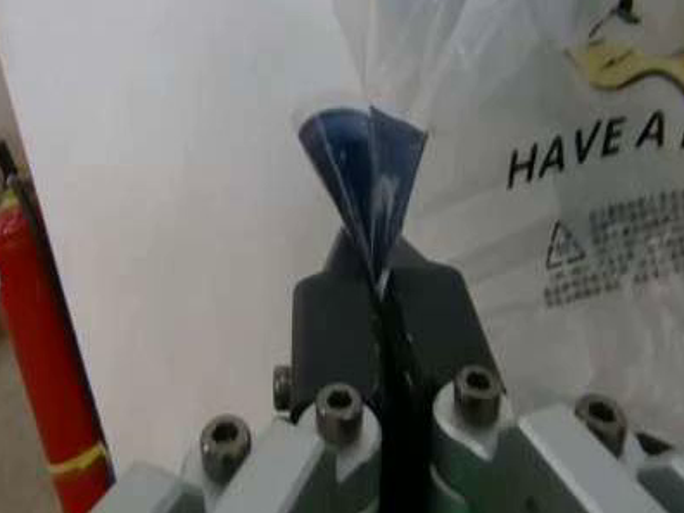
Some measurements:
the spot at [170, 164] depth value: 68.1 centimetres.
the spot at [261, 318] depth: 67.6 centimetres.
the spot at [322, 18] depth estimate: 54.2 centimetres.
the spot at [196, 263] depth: 70.2 centimetres.
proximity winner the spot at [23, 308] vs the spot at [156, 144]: The spot at [156, 144].
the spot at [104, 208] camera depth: 75.6 centimetres.
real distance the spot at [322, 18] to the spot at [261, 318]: 27.7 centimetres.
